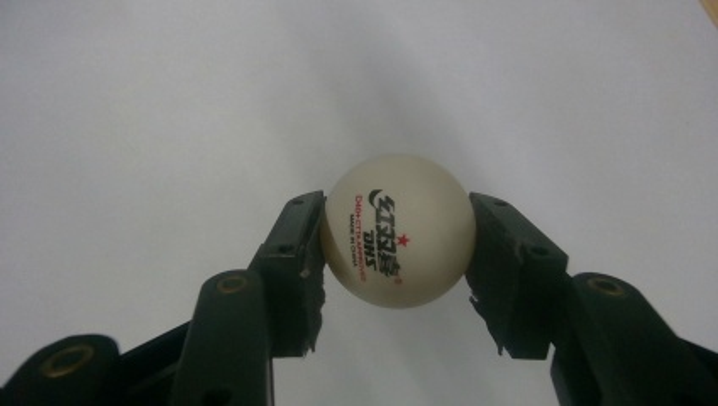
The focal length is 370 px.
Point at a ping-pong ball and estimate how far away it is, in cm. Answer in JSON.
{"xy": [397, 220], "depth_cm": 8.0}
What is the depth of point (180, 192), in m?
0.206
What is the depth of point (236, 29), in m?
0.222
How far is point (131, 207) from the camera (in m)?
0.202
